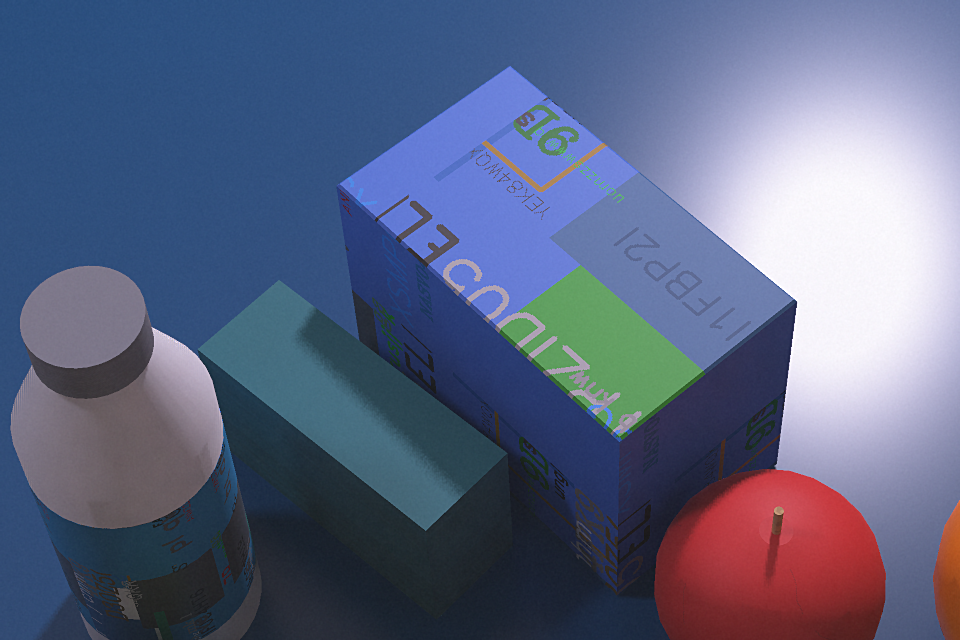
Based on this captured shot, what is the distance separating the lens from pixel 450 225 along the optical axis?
2.004ft

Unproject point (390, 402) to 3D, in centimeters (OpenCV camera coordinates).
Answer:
(-2.5, 2.3, 61.8)

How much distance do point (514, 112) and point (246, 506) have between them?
0.462ft

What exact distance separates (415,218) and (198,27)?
0.19m

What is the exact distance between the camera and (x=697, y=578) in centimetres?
58.4

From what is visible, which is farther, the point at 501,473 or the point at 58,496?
the point at 501,473

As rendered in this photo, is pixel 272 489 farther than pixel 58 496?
Yes

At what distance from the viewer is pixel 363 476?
1.983ft

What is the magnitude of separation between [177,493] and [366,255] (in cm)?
10.7

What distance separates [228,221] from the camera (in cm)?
72.2

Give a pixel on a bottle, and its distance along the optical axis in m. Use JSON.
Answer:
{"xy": [131, 466], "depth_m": 0.547}

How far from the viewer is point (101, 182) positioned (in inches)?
28.87

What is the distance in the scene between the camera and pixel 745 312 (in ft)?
1.94

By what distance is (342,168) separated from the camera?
2.403ft

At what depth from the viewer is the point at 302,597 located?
64.1 cm

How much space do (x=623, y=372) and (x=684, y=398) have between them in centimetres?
1.7

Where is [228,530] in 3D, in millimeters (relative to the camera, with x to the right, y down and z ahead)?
(-67, 56, 595)

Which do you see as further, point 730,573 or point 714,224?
point 714,224
